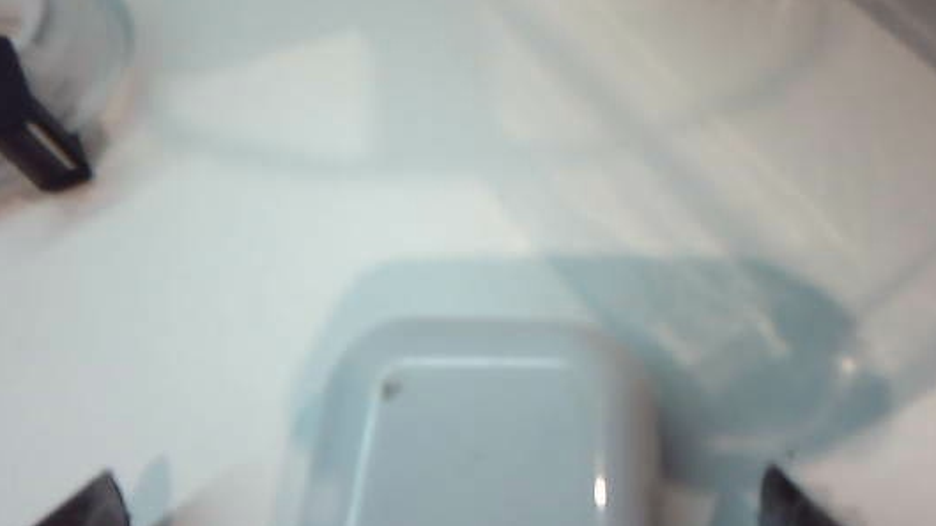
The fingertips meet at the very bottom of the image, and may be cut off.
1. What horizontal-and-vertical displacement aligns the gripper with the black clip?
The sideways and vertical offset from the gripper's axis to the black clip is 71 mm left and 33 mm up.
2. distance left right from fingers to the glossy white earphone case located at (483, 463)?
Seen from the wrist camera, the glossy white earphone case is offset from the fingertips by 5 mm right.
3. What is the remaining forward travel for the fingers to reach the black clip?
The gripper's remaining advance to be level with the black clip is 53 mm.
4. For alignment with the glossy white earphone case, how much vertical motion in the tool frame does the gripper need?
In the tool frame, the up-or-down offset from the tool line to the glossy white earphone case is 7 mm up.
